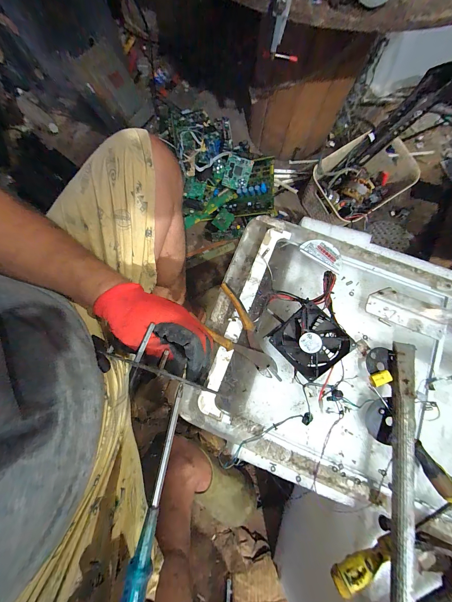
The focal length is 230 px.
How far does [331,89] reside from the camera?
62.4 centimetres

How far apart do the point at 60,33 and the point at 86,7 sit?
0.116 metres

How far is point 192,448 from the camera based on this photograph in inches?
21.87

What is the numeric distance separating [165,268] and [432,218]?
91.9cm

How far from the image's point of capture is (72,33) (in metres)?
0.727

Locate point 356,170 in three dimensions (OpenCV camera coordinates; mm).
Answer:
(380, -384, 663)

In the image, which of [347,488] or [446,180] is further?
[446,180]

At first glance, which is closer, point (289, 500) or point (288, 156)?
point (289, 500)

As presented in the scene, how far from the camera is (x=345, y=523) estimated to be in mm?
504

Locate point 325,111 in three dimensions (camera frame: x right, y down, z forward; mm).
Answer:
(300, -573, 682)

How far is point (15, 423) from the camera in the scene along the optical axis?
0.189 metres

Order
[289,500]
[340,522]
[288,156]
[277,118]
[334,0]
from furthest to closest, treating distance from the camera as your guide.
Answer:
[288,156]
[277,118]
[289,500]
[340,522]
[334,0]

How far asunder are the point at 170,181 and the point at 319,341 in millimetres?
340

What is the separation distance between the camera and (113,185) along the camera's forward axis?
0.313m

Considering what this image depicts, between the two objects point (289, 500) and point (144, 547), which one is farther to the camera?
point (289, 500)

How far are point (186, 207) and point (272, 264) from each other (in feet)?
1.556

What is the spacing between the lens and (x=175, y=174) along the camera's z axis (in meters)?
0.362

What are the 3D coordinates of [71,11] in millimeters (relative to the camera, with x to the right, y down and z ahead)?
(-486, -910, 690)

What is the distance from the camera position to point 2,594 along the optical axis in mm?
186

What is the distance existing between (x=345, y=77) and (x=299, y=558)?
1.172 m

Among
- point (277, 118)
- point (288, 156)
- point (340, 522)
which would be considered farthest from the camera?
point (288, 156)

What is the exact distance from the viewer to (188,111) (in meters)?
0.839

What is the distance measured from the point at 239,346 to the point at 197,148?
0.698 meters
